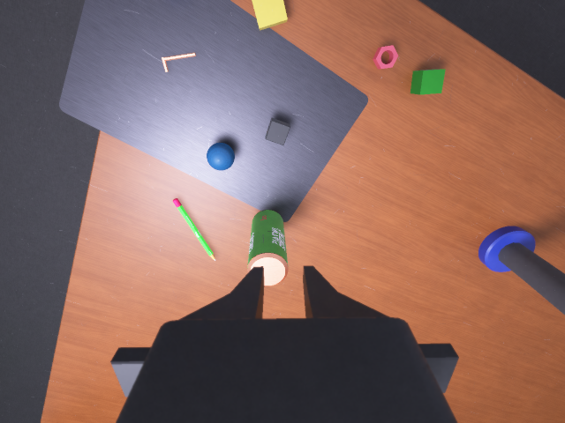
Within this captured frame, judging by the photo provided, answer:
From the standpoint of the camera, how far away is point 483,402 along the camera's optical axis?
0.751 metres

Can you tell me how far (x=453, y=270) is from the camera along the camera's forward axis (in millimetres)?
551

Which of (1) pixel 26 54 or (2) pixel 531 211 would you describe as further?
(1) pixel 26 54

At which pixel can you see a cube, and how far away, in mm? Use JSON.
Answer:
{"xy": [277, 131], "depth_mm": 392}

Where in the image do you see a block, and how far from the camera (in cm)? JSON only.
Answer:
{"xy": [269, 12], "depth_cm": 33.8}

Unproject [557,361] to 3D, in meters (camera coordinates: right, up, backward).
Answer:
(0.668, -0.366, -0.691)

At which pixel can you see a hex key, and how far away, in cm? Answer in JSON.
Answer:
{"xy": [176, 57], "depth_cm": 36.8}

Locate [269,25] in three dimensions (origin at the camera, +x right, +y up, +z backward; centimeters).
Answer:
(-1.6, 22.9, -35.1)

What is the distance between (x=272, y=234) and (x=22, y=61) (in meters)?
1.243

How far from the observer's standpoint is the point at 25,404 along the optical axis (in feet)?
6.074

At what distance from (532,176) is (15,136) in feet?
5.344

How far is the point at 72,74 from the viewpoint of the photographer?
1.227ft

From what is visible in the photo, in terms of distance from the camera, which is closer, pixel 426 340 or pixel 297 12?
pixel 297 12

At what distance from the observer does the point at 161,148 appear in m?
0.421

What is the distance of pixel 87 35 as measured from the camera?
0.356 m

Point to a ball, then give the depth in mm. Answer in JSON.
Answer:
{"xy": [220, 156], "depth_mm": 391}

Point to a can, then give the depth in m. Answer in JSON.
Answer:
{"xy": [268, 247], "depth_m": 0.368}

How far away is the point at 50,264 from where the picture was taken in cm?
139.4

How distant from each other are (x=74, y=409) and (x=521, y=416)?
1171 mm

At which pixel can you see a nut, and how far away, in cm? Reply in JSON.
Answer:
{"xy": [391, 60], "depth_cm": 37.6}

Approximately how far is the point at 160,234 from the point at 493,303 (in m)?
0.676

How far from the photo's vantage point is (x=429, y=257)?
1.754 feet

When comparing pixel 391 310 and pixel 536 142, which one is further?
pixel 391 310
